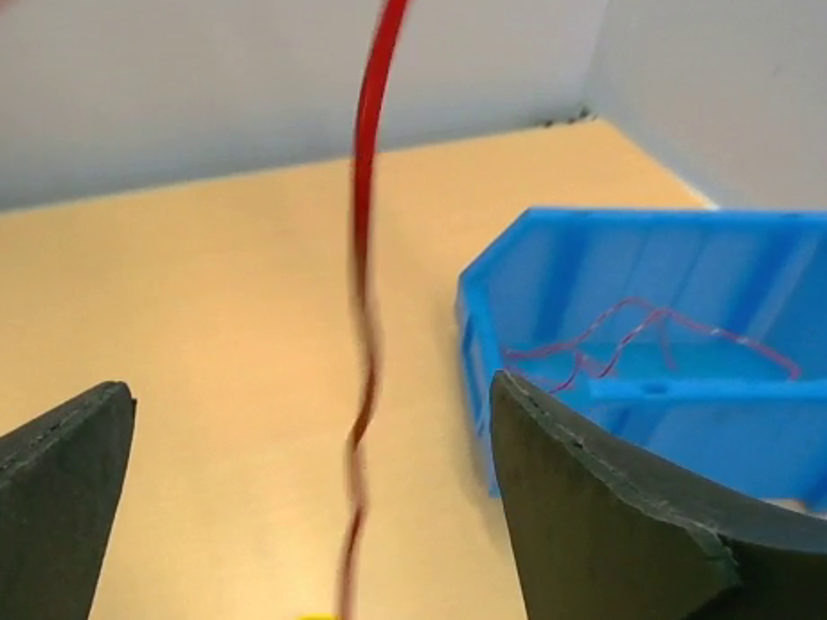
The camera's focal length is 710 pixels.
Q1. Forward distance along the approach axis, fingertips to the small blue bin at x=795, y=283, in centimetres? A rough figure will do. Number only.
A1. 23

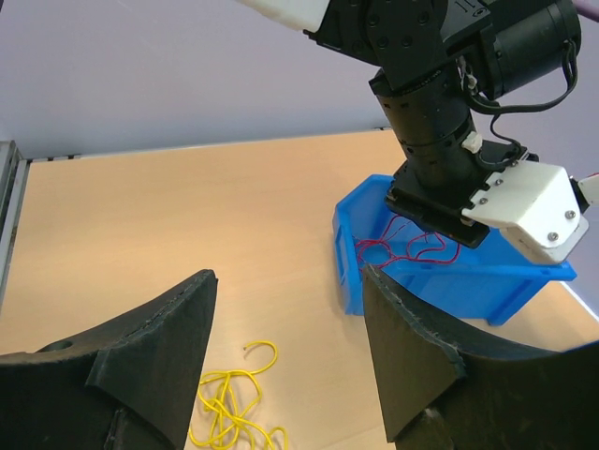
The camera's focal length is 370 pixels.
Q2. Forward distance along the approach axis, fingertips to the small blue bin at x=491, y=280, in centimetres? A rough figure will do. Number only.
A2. 13

